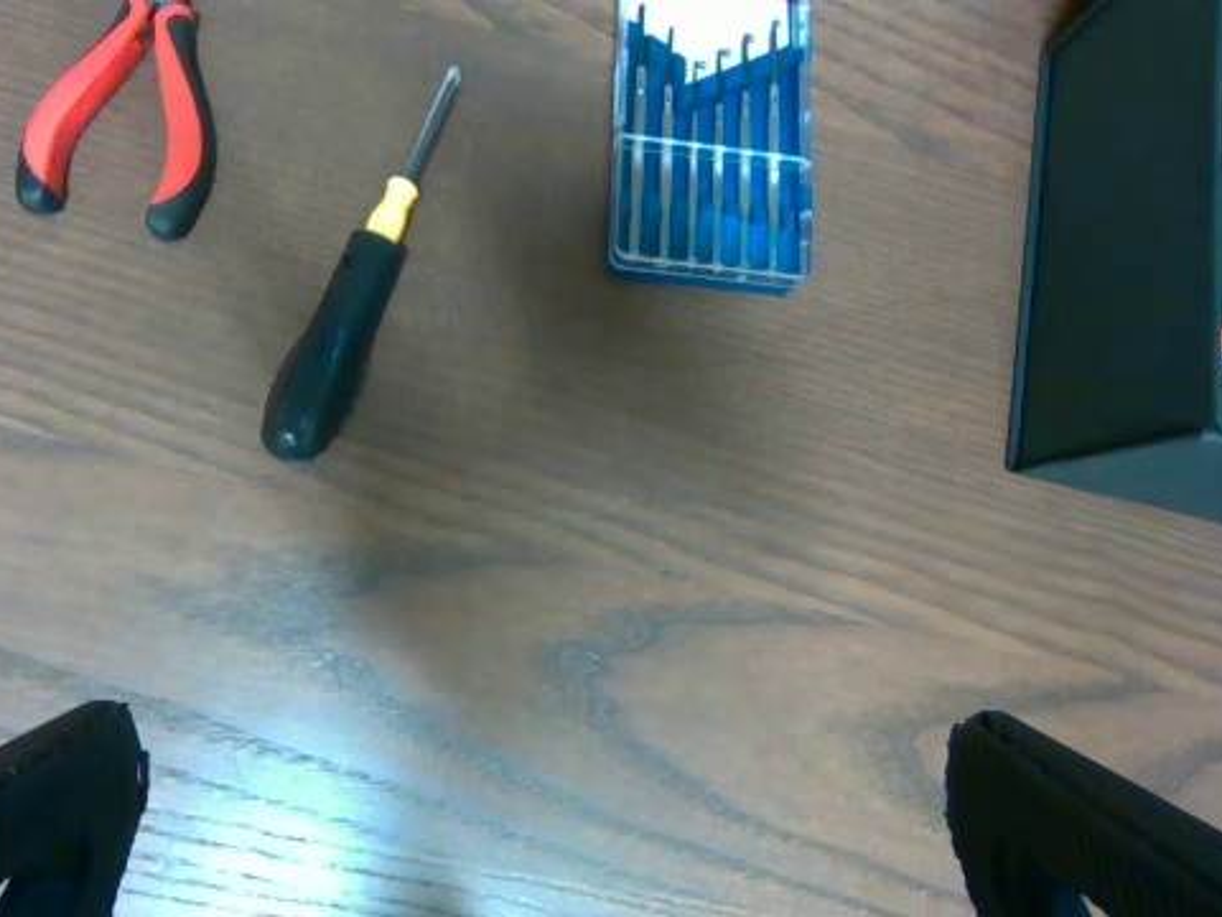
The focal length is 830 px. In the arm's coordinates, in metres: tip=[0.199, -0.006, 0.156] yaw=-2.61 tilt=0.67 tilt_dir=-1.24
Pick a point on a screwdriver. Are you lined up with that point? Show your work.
Screwdriver: at (319, 380)
Going straight down, the gripper lands at: (462, 670)
Error right in the picture ~ -0.047 m
Error up in the picture ~ 0.087 m
Picture right, in the arm's axes = (cos(yaw), sin(yaw)) = (cos(-2.61), sin(-2.61)) = (-0.862, -0.507)
Picture up, in the arm's axes = (-sin(yaw), cos(yaw)) = (0.507, -0.862)
Move = error right * picture right + error up * picture up = -0.047 * (-0.862, -0.507) + 0.087 * (0.507, -0.862) = (0.085, -0.051) m
Goal = tip + move = (0.199, -0.006) + (0.085, -0.051) = (0.284, -0.057) m
Length of the move = sqrt(0.085**2 + (-0.051)**2) = 0.099 m
Lined up (within 0.02 m)? 0.099 >= 0.02, so no
